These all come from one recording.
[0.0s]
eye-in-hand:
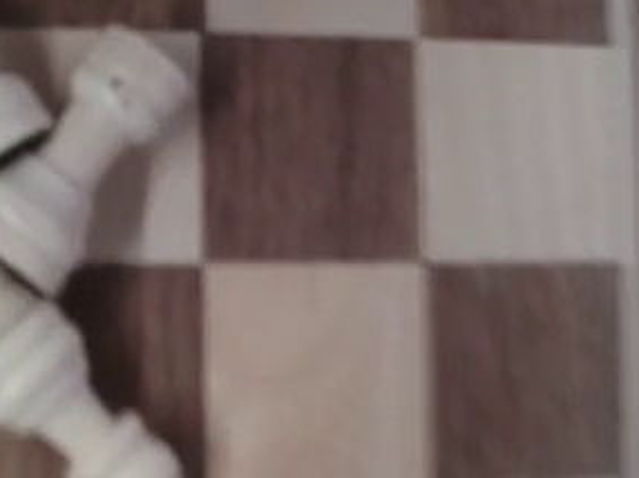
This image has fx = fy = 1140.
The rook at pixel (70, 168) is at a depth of 13 centimeters.
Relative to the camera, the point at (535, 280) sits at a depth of 16 centimeters.
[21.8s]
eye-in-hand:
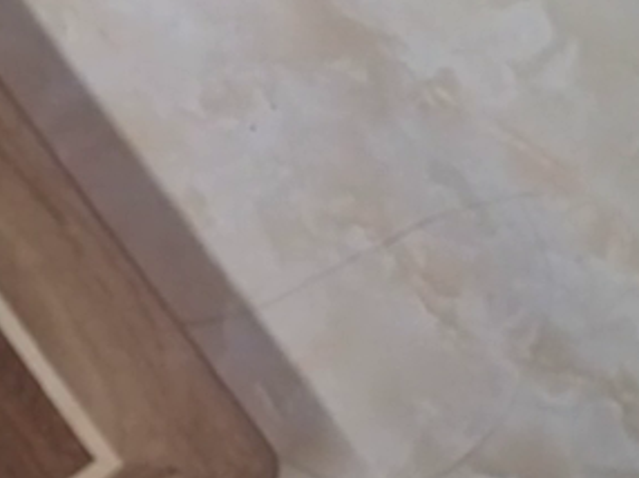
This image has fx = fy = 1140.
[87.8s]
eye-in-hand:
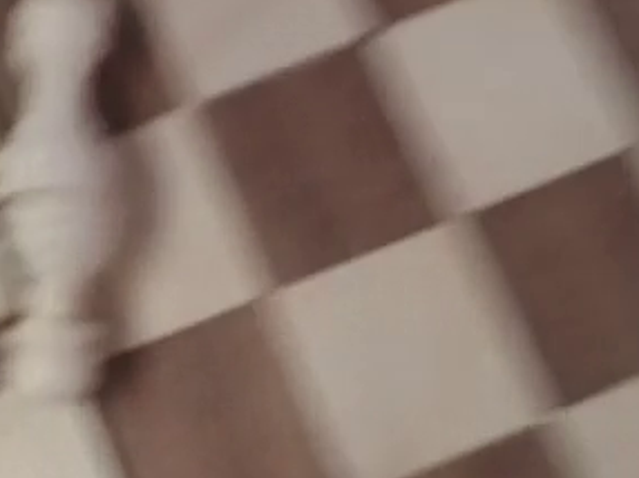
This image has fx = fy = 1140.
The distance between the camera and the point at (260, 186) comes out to 16 centimeters.
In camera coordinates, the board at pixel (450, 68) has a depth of 17 centimeters.
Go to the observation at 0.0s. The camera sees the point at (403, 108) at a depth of 15 centimeters.
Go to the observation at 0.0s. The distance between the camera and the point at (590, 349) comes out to 16 centimeters.
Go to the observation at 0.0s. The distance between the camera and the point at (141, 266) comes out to 15 centimeters.
